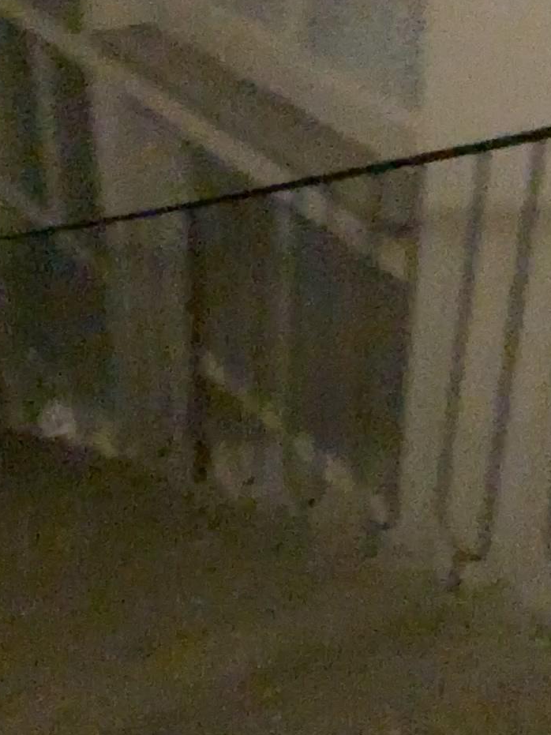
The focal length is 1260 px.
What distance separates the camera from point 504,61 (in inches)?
91.3

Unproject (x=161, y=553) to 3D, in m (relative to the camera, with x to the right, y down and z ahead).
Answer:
(-0.26, 0.43, 2.94)

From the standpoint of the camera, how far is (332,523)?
276cm

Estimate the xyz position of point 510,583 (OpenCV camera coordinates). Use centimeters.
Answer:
(47, 43, 253)

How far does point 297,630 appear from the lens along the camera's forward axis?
225 cm

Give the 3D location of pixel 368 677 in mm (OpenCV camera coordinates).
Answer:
(146, 487, 1996)

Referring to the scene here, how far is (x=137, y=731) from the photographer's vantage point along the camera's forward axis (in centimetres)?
196

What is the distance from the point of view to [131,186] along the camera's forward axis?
13.7 feet

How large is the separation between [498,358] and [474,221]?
0.28 meters

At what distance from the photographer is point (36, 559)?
3119 millimetres

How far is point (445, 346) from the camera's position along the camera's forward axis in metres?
2.65

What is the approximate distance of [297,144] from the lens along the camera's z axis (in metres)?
3.30

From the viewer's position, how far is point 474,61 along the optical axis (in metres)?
2.39
